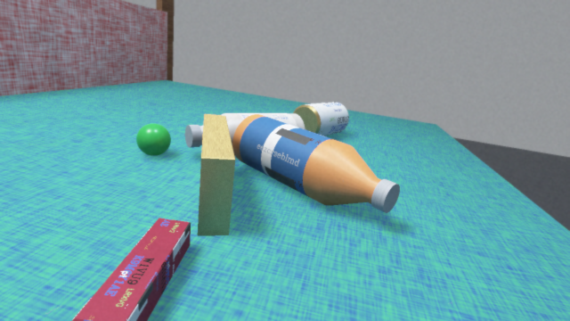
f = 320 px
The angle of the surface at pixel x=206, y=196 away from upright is 0 deg.
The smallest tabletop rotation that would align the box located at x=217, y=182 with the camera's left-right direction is 77 deg.
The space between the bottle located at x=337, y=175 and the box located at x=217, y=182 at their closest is 1.3 centimeters.
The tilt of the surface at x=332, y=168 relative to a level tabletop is 64 deg.
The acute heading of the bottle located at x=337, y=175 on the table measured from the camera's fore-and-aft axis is 47 deg.
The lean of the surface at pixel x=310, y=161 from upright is 26 deg.
